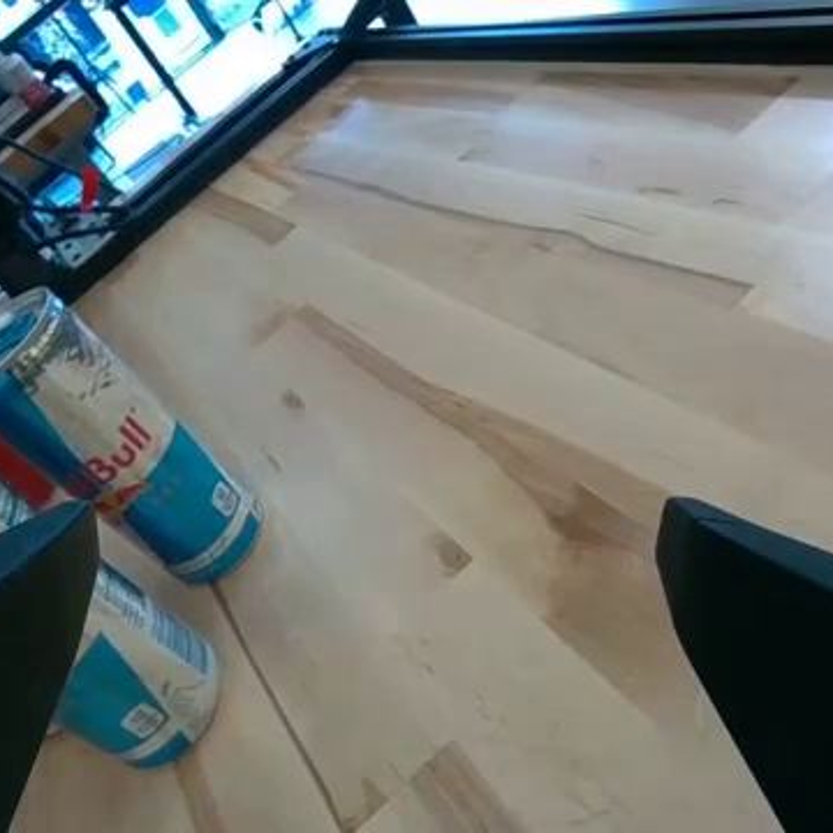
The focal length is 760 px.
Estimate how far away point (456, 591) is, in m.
0.262
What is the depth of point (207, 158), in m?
0.723
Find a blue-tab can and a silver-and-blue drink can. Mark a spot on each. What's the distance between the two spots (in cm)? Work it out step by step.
Blue-tab can: at (142, 693), depth ≈ 25.8 cm
Silver-and-blue drink can: at (38, 380), depth ≈ 25.6 cm
Offset across the image ≈ 11.2 cm
Depth offset = 25.8 - 25.6 = 0.2 cm
Total distance = √(offset across the image² + depth offset²) = √(11.2² + 0.2²) = 11.2 cm
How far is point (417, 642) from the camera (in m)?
0.256
